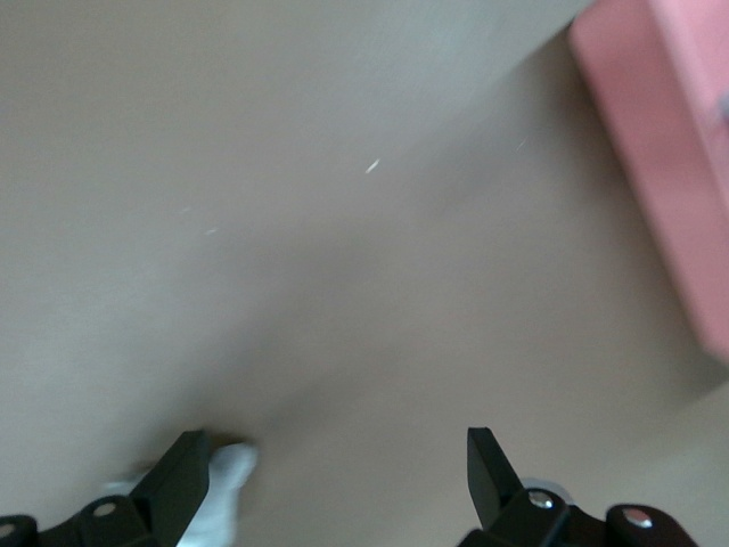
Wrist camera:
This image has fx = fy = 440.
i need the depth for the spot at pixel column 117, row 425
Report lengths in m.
approx. 0.368 m

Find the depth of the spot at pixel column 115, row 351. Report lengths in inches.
approx. 13.9 in

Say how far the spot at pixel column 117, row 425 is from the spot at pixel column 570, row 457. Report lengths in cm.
approx. 39.7 cm

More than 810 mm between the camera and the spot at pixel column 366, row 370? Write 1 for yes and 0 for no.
0

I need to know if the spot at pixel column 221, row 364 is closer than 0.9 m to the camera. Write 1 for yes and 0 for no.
1

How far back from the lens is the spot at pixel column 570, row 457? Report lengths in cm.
approx. 39.7 cm

